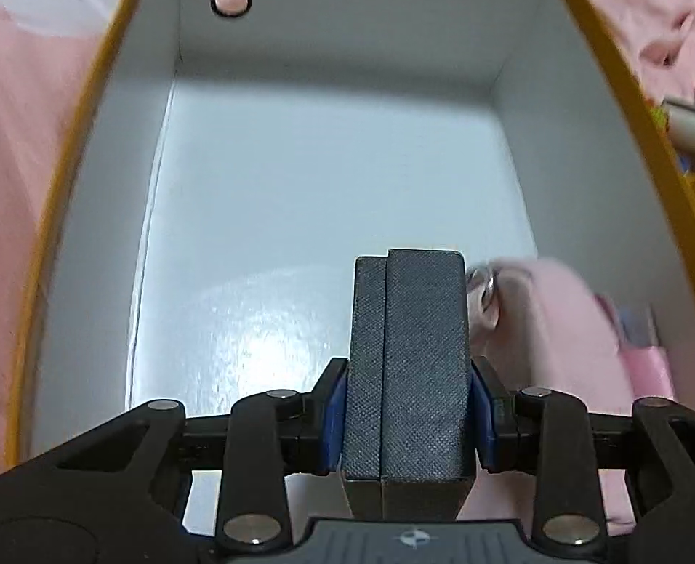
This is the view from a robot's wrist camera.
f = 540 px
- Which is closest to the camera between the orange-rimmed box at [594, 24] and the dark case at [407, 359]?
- The dark case.
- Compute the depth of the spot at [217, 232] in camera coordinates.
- 26.5cm.
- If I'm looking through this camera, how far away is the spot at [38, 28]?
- 22.5cm.
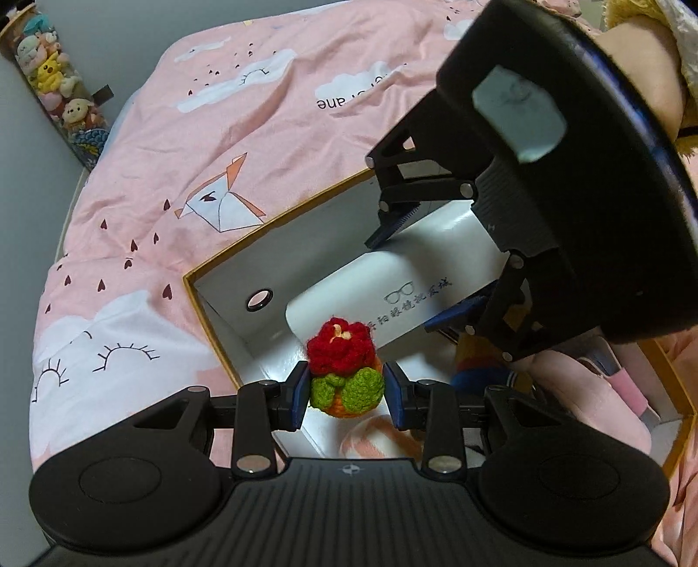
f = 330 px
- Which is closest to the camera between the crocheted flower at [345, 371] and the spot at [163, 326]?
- The crocheted flower at [345, 371].
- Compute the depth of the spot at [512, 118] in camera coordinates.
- 5.5cm.
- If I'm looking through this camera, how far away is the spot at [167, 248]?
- 30.3cm.
